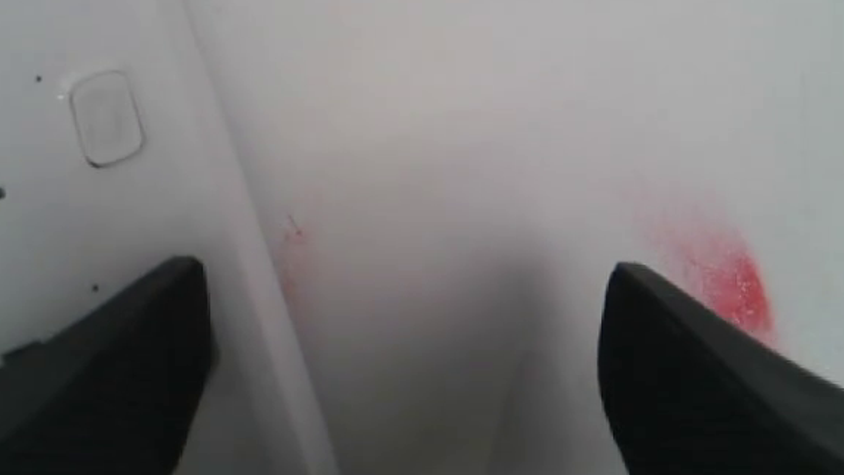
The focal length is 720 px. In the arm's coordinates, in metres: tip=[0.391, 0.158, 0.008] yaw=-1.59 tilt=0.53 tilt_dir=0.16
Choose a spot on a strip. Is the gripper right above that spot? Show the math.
Strip: pixel (15, 211)
Going straight down, the gripper lands at: (414, 337)
Gap right in the image ≈ -0.067 m
Gap up in the image ≈ 0.023 m
Image right, in the arm's axes = (cos(yaw), sin(yaw)) = (cos(-1.59), sin(-1.59)) = (-0.019, -1.000)
Image up, in the arm's axes = (-sin(yaw), cos(yaw)) = (1.000, -0.019)
Move = gap right × image right + gap up × image up = -0.067 × (-0.019, -1.000) + 0.023 × (1.000, -0.019) = (0.024, 0.067) m
New position = tip + move = (0.391, 0.158) + (0.024, 0.067) = (0.415, 0.225) m
Length of the move = √(0.024² + 0.067²) = 0.071 m
Lined up (within 0.02 m)? 0.071 ≥ 0.02, so no
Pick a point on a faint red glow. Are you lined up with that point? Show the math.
Faint red glow: pixel (725, 275)
Going straight down, the gripper lands at: (414, 337)
Gap right in the image ≈ 0.061 m
Gap up in the image ≈ 0.013 m
Image right, in the arm's axes = (cos(yaw), sin(yaw)) = (cos(-1.59), sin(-1.59)) = (-0.019, -1.000)
Image up, in the arm's axes = (-sin(yaw), cos(yaw)) = (1.000, -0.019)
Move = gap right × image right + gap up × image up = 0.061 × (-0.019, -1.000) + 0.013 × (1.000, -0.019) = (0.012, -0.061) m
New position = tip + move = (0.391, 0.158) + (0.012, -0.061) = (0.403, 0.097) m
Length of the move = √(0.012² + (-0.061)²) = 0.062 m
Lined up (within 0.02 m)? 0.062 ≥ 0.02, so no
